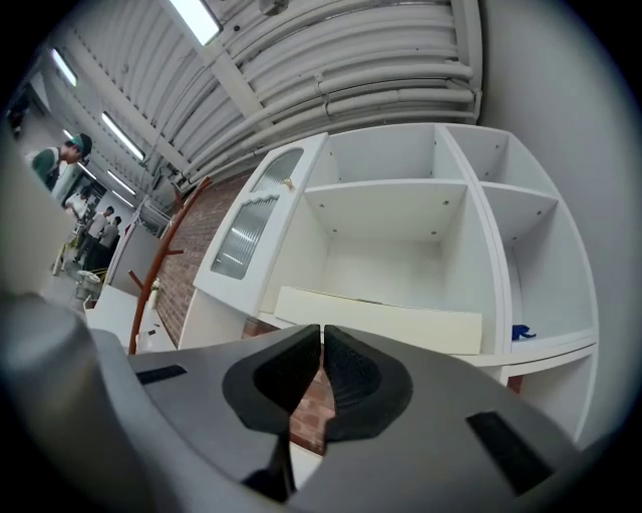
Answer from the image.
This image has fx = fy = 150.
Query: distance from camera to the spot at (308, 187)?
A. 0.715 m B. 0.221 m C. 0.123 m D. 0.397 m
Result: D
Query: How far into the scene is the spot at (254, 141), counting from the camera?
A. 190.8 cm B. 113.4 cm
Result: B
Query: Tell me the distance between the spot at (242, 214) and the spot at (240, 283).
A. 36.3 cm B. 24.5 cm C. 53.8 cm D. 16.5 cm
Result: B
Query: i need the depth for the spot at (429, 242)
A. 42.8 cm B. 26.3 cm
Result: A
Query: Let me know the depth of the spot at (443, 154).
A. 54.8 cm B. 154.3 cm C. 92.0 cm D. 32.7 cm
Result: D
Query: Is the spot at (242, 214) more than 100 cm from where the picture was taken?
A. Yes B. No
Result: B
